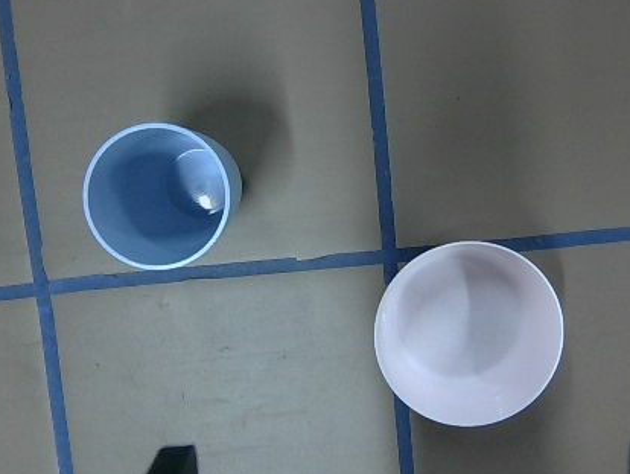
Prompt: For this image, determine the depth of pixel 308,284.
Response: 48.6 cm

Prompt: Give the depth of pixel 563,412 relative to the camera.
Response: 48.8 cm

Prompt: What's the depth of pixel 280,323 in this frame?
Response: 49.1 cm

Prompt: Estimate the camera's range to pixel 169,119.
Response: 47.8 cm

Prompt: Please report the distance between the lens and pixel 250,432.
Response: 50.2 cm

